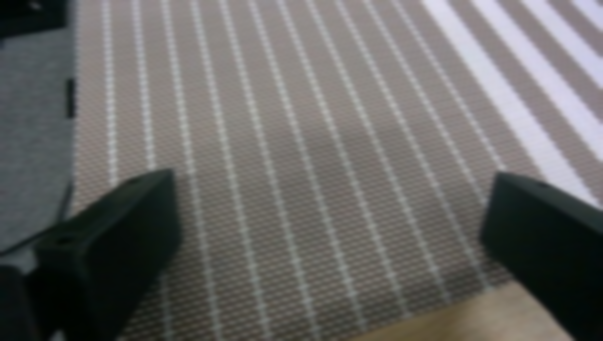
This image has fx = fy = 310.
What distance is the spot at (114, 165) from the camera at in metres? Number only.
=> 0.104
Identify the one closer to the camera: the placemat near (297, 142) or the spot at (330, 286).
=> spot at (330, 286)
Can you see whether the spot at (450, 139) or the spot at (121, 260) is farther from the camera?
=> spot at (450, 139)
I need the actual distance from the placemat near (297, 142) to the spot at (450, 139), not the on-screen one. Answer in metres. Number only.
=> 0.054
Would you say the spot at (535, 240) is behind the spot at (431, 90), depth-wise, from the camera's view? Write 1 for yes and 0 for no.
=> 0
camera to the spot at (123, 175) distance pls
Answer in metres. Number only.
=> 0.103
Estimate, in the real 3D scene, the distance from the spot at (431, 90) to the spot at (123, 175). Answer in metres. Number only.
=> 0.117
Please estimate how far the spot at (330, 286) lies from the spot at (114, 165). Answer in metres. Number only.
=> 0.082
